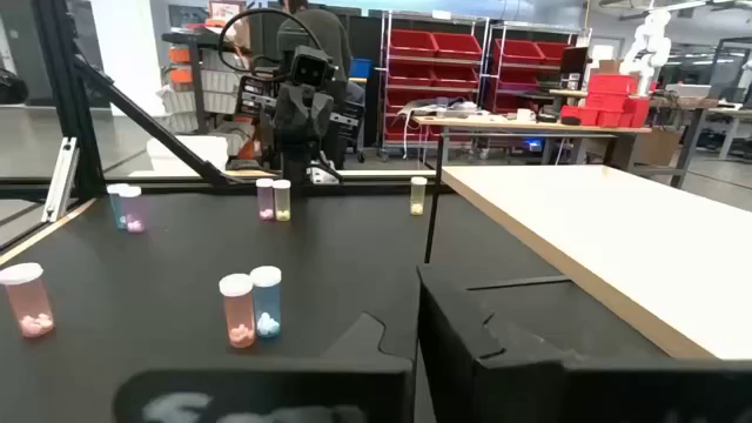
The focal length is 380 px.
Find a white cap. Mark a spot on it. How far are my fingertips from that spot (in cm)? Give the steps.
Where the fingertips would meet: at (414, 278), depth: about 10.9 cm
White cap: at (264, 275), depth: about 33.4 cm
Ahead = object depth - fingertip depth = 33.4 - 10.9 = 22.5 cm
Right of the fingertips: about -11.0 cm
Down from the fingertips: about 3.6 cm
Straight-line distance = sqrt(ahead^2 + right^2 + down^2) = sqrt(22.5^2 + (-11.0)^2 + 3.6^2) = 25.3 cm
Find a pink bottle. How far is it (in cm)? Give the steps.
Pixel: (21, 275)
Edge pixels: (19, 264), (34, 336)
Size in pixels = sqrt((34 - 19)^2 + (336 - 264)^2) = 74 px
Physical size: about 6.6 cm
Distance from the camera = focal length * physical size / size in pixels = 380 * 6.6 / 74 = 33.9 cm
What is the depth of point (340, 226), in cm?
60.7
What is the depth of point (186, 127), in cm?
258.7
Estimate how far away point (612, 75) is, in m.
2.667
